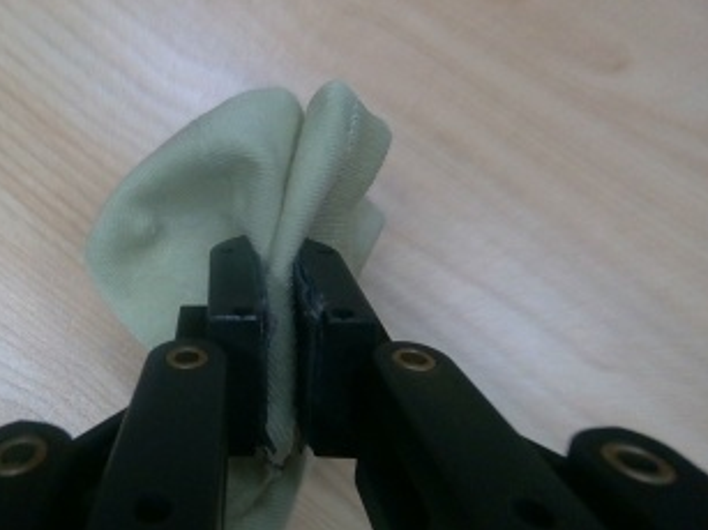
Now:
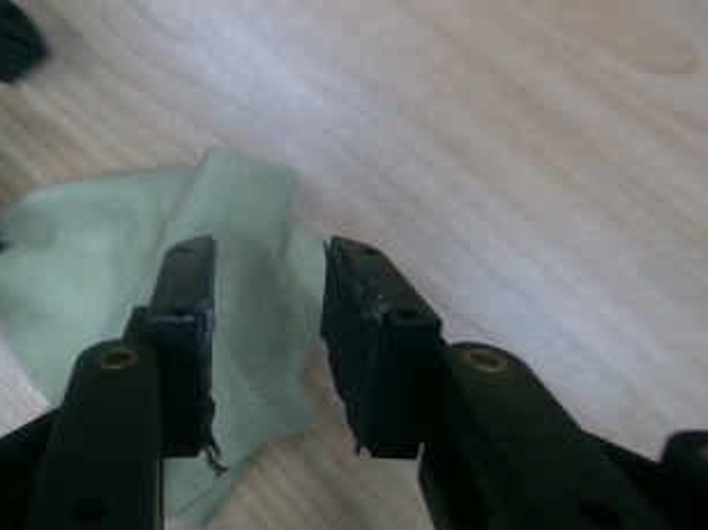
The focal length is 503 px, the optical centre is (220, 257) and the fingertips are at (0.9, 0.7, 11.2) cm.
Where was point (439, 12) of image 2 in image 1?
[420, 33]
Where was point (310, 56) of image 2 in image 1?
[318, 72]
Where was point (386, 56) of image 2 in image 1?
[382, 71]
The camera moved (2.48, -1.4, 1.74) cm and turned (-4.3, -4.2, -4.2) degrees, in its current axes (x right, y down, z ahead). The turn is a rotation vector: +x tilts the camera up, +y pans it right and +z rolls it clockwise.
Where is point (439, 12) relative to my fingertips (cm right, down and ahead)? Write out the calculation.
Same point in image 1: (420, 33)
Lens distortion: small
Without the rotation = (420, 33) rotated by (4.3, 4.2, 4.2) degrees = (491, -5)
Parallax in x = 491 - 439 = 52 px
Pixels from centre = 491 - 220 = 271 px
Depth = (focal length * move right - pixels from centre * move ahead) / parallax = (503 * 2.48 - 271 * 1.74) / 52 = (1247.44 - 471.54) / 52 = 775.9 / 52 = 14.9 cm
Right of the camera = (x - centre x) * depth / focal length = (439 - 220) * 14.9 / 503 = 6.5 cm
Down from the camera = (y - centre y) * depth / focal length = (12 - 257) * 14.9 / 503 = -7.3 cm
From the fingertips = (right, down, depth) - fingertips = (6.5, -7.3, 14.9) - (0.9, 0.7, 11.2) = (5.6, -8.0, 3.7) cm
Is that point where the fingertips would close? no
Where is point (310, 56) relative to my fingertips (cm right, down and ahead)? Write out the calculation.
Same point in image 1: (318, 72)
Lens distortion: small
Without the rotation = (318, 72) rotated by (4.3, 4.2, 4.2) degrees = (376, 33)
Parallax in x = 376 - 310 = 66 px
Pixels from centre = 376 - 220 = 156 px
Depth = (focal length * move right - pixels from centre * move ahead) / parallax = (503 * 2.48 - 156 * 1.74) / 66 = (1247.44 - 271.44) / 66 = 976 / 66 = 14.8 cm
Right of the camera = (x - centre x) * depth / focal length = (310 - 220) * 14.8 / 503 = 2.6 cm
Down from the camera = (y - centre y) * depth / focal length = (56 - 257) * 14.8 / 503 = -5.9 cm
From the fingertips = (right, down, depth) - fingertips = (2.6, -5.9, 14.8) - (0.9, 0.7, 11.2) = (1.7, -6.6, 3.6) cm
Is that point where the fingertips would close? no
